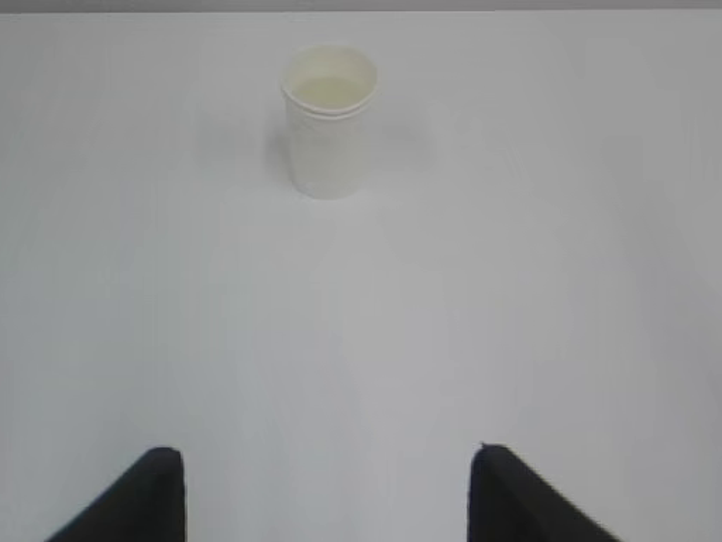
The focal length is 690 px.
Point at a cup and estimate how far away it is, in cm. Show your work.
Position in the image: (329, 88)
Opposite edges: (329, 45), (329, 198)
Span in pixels = 198 − 45 = 153 px
Real span ≈ 10.5 cm
Depth = focal length × real span ÷ span in pixels = 690 × 10.5 ÷ 153 = 47.4 cm
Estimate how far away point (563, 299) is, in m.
0.455
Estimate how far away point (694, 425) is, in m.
0.398
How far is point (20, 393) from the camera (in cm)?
40.9
